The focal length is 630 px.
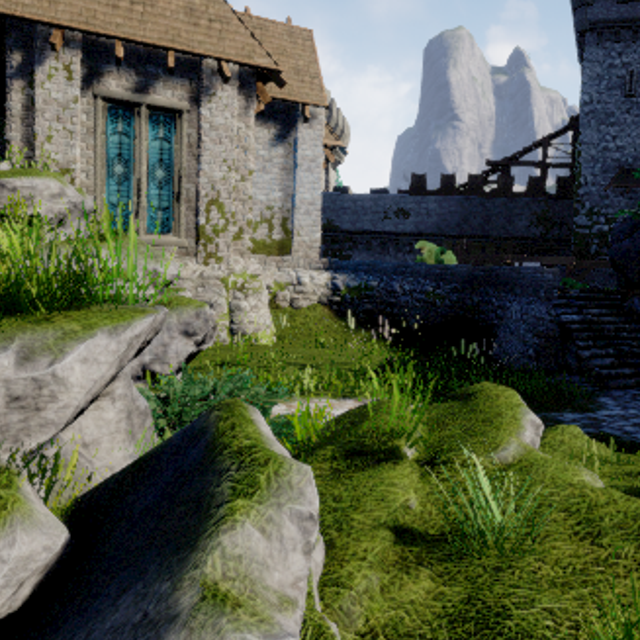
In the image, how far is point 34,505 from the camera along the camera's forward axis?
3922mm

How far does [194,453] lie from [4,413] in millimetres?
1358

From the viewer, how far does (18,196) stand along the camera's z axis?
40.3ft

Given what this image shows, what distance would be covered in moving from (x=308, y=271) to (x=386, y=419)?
14952mm

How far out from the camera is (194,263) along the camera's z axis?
18.5 metres

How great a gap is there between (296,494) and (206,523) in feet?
1.35

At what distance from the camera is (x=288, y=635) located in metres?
2.42

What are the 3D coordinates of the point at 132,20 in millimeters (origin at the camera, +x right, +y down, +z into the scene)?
(-4676, -7820, 17481)

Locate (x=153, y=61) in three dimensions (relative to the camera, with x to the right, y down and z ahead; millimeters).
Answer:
(-4231, -6922, 17835)

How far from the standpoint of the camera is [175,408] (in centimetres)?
639

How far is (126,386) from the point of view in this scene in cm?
546

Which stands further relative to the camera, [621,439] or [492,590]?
[621,439]

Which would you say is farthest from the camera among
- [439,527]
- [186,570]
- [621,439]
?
[621,439]

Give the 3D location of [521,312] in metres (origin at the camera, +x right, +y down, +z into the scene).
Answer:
(5.25, -0.20, 15.49)

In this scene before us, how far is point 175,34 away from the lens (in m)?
17.7

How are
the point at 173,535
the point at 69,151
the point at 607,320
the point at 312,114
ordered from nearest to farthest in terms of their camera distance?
the point at 173,535
the point at 607,320
the point at 69,151
the point at 312,114

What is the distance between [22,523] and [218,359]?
1098 cm

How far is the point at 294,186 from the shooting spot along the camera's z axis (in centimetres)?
2226

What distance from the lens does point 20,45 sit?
16879 mm

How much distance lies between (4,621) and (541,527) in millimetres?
3094

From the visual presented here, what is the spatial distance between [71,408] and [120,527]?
1.09 m

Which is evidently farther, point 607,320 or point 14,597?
point 607,320

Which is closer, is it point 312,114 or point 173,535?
point 173,535
